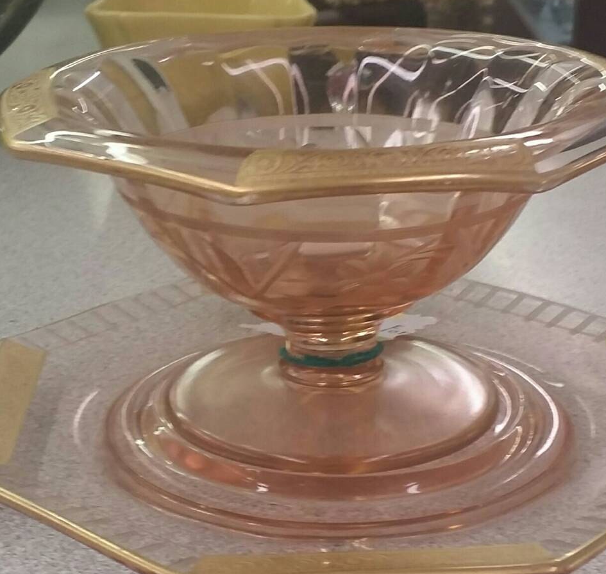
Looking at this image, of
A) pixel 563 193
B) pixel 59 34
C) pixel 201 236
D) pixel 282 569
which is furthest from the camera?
pixel 59 34

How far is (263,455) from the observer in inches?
14.8

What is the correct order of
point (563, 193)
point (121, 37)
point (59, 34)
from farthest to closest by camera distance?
1. point (59, 34)
2. point (121, 37)
3. point (563, 193)

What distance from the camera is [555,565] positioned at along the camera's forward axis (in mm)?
308

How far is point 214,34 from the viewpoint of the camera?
516mm

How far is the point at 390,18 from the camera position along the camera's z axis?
1.41 m

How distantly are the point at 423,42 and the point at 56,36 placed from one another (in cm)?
79

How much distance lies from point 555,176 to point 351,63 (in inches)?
9.1

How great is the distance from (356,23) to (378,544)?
1.17m

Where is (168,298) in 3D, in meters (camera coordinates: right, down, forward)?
(-0.07, 0.01, 0.55)

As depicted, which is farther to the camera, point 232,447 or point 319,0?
point 319,0

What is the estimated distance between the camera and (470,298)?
0.55 meters

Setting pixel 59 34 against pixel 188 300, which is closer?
pixel 188 300

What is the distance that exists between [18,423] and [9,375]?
0.04 metres

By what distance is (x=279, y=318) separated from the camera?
15.8 inches

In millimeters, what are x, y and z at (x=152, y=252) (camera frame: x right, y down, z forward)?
(-93, -21, 660)

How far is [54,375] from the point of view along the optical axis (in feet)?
1.50

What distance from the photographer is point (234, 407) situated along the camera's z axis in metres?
0.41

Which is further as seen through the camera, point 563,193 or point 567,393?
point 563,193

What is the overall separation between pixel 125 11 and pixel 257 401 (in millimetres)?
798

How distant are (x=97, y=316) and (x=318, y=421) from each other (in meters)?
0.17

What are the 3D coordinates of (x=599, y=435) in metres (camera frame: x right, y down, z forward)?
(0.11, 0.06, 0.40)

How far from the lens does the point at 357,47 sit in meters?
0.51
